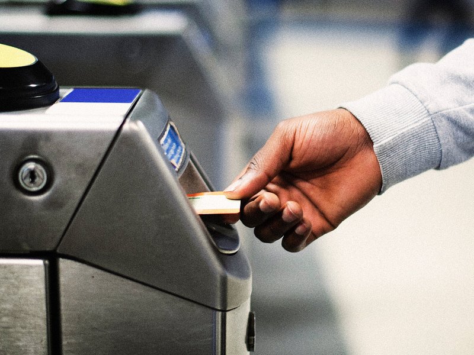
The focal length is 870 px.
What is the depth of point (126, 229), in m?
0.59
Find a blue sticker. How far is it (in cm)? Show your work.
Location: (102, 95)
Endpoints: (63, 97), (139, 93)
Size in pixels = sqrt((139 - 63)^2 + (97 - 93)^2) = 76 px
Real size: about 5.8 cm
Depth = focal length * real size / size in pixels = 870 * 5.8 / 76 = 66.4 cm
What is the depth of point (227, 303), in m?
0.61
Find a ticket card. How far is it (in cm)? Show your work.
Location: (214, 203)
Endpoints: (188, 199), (240, 207)
Size in pixels = sqrt((240 - 188)^2 + (207 - 199)^2) = 53 px
Real size: about 3.9 cm
Depth = focal length * real size / size in pixels = 870 * 3.9 / 53 = 64.0 cm
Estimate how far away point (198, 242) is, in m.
0.59
